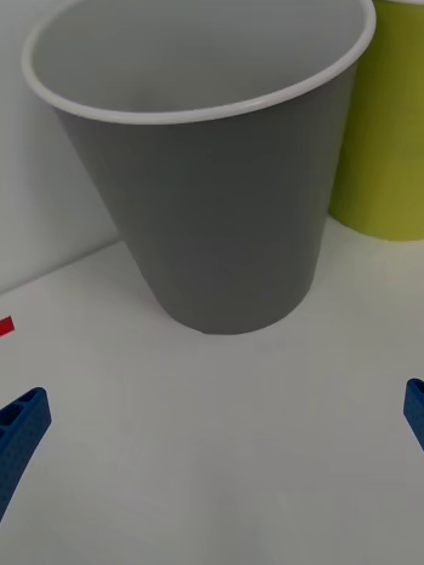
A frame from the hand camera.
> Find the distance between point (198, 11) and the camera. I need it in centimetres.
approximately 35.3 cm
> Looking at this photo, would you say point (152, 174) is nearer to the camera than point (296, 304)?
yep
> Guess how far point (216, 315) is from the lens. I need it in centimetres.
approximately 38.4 cm
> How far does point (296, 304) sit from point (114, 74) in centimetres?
approximately 23.6 cm
